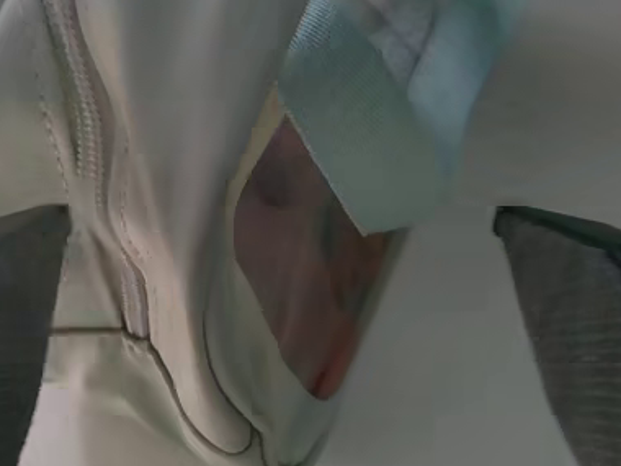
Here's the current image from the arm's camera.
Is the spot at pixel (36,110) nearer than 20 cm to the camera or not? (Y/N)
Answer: Y
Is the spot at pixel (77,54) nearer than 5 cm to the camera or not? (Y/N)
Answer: N
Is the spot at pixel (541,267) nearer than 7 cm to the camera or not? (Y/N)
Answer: N
